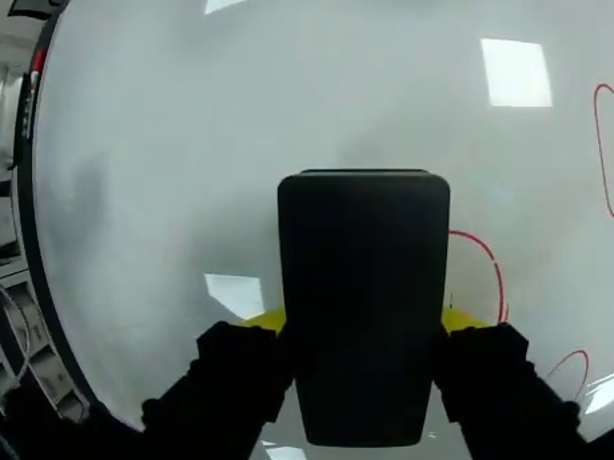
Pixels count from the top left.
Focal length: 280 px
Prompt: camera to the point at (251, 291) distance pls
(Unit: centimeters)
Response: Looks like 13.6 centimeters.

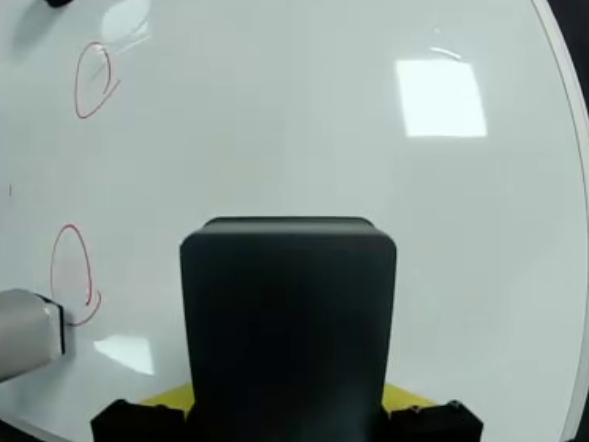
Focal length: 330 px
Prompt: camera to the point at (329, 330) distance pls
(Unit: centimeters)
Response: Looks like 7.2 centimeters.

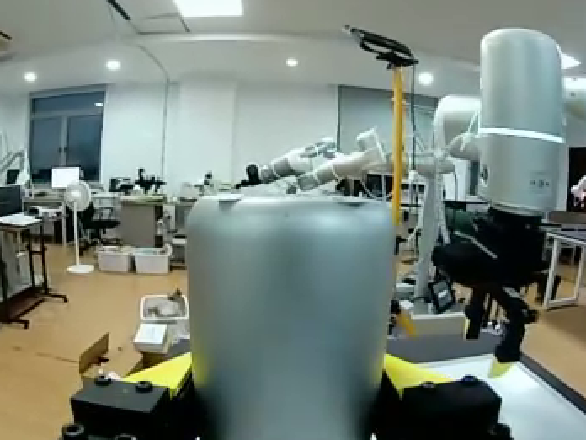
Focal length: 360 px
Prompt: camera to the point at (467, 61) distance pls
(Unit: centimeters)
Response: Looks like 368.6 centimeters.

